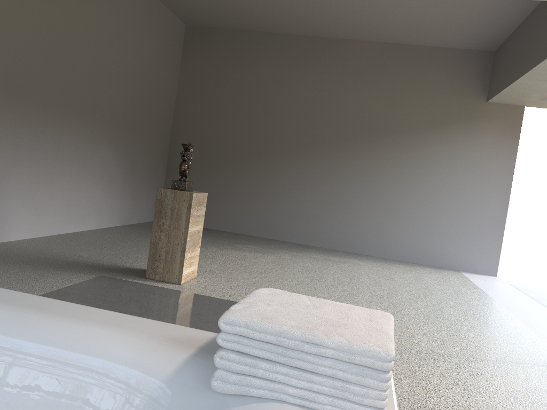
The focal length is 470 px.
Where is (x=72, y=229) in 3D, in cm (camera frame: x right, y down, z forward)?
(-217, 31, 512)

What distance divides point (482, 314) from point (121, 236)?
12.4 feet

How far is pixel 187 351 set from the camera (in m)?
0.99

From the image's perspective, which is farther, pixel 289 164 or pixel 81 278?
pixel 289 164

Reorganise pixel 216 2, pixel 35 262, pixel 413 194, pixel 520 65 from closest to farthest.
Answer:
1. pixel 35 262
2. pixel 520 65
3. pixel 216 2
4. pixel 413 194

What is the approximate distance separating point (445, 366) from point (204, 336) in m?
1.96

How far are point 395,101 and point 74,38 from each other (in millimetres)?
4161

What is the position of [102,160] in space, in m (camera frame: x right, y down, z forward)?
(-1.99, -0.46, 5.49)

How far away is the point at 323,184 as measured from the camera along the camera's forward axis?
22.4 feet

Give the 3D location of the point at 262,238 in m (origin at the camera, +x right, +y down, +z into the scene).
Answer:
(-0.17, 0.56, 6.85)

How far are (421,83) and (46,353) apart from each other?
6.40m

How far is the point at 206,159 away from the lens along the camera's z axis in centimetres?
716

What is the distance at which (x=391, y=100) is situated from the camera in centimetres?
663

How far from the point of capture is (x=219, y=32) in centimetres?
708

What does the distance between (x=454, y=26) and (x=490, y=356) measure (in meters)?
4.21

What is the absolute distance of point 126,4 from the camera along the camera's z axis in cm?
550

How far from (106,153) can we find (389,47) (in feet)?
13.3

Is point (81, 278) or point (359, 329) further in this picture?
point (81, 278)

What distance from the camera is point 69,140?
4.84 m

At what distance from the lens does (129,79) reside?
5.81 metres

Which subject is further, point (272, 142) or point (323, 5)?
point (272, 142)

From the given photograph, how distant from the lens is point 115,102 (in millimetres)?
5590

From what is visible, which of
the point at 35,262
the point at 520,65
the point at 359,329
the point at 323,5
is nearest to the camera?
the point at 359,329
